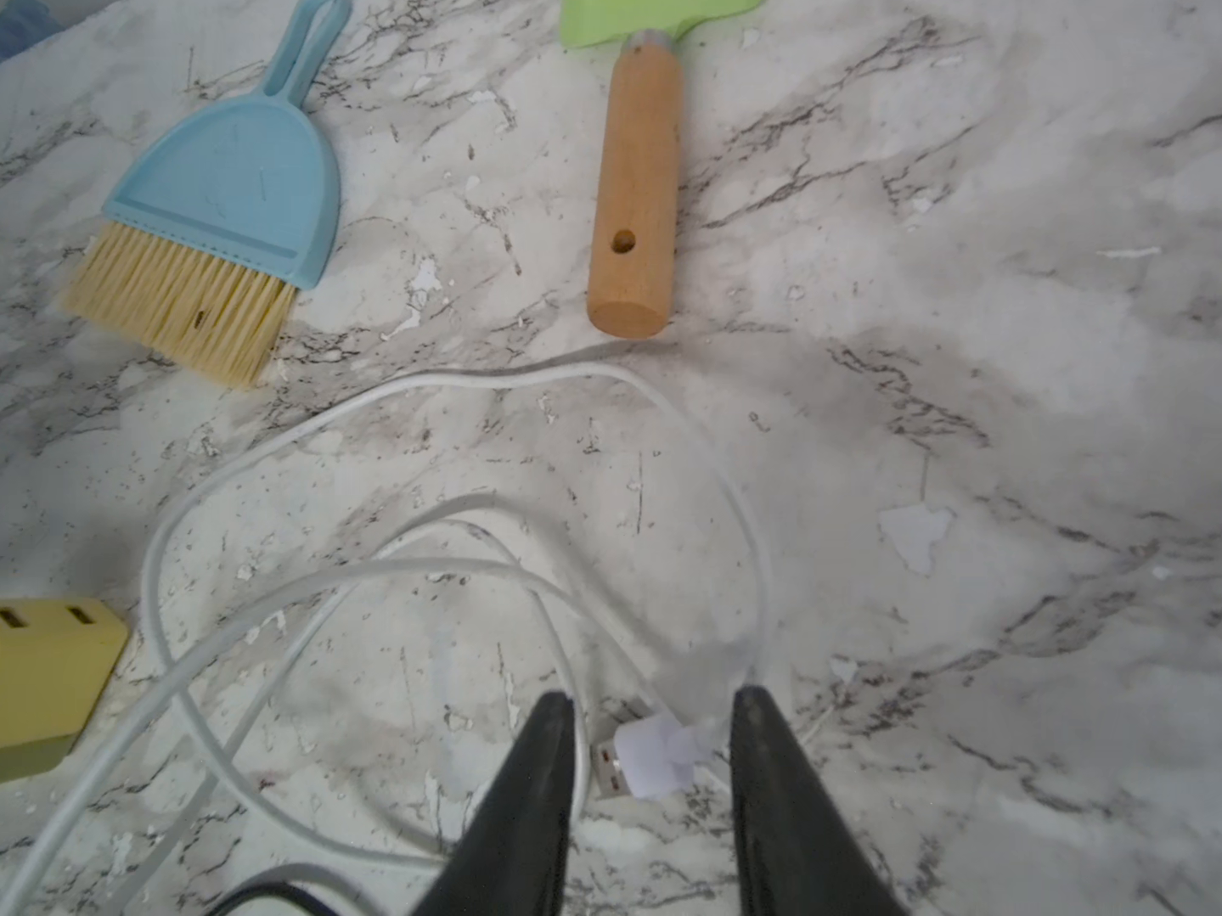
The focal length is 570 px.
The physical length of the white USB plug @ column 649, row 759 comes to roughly 0.03 meters.
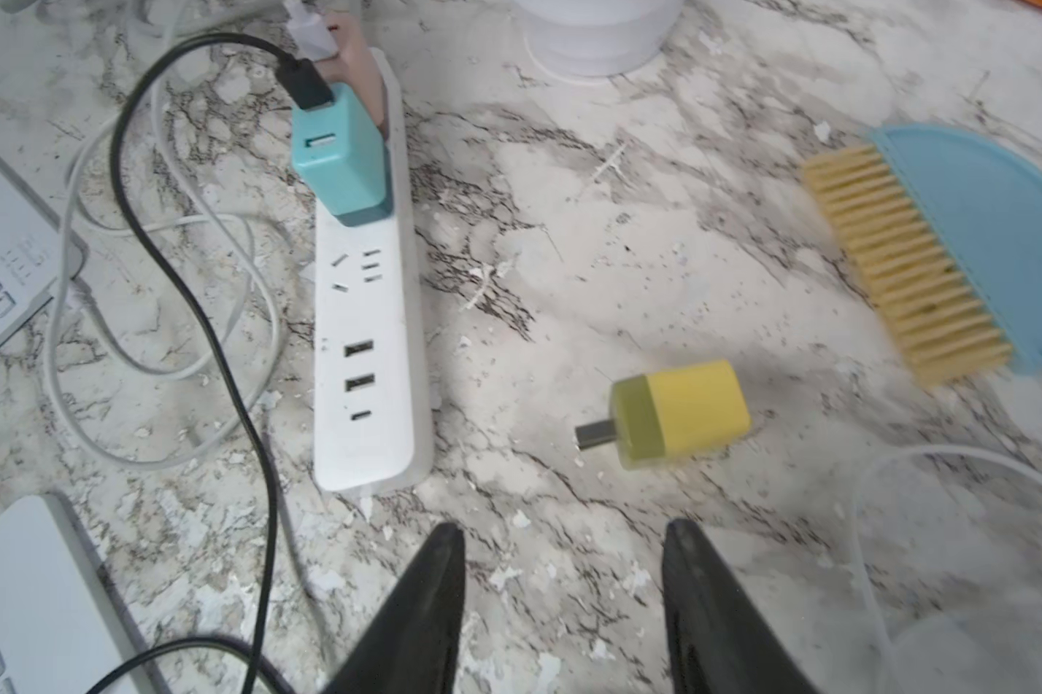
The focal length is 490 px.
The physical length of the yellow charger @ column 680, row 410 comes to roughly 0.06 meters.
